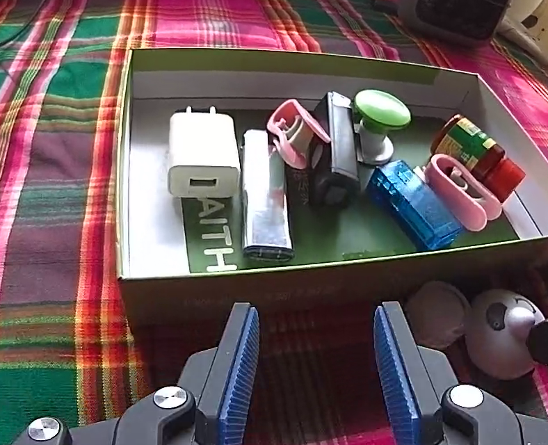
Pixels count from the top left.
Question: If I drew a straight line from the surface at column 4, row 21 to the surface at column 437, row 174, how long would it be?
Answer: 360 millimetres

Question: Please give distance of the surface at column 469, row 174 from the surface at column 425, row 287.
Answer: 90 millimetres

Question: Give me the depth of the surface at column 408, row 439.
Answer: 74 millimetres

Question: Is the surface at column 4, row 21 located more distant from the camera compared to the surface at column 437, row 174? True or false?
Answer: true

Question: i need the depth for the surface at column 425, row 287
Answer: 172 millimetres

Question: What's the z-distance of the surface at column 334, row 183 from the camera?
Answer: 194 millimetres

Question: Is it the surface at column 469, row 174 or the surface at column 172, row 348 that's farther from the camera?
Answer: the surface at column 469, row 174

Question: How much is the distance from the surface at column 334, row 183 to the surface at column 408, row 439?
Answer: 135 millimetres

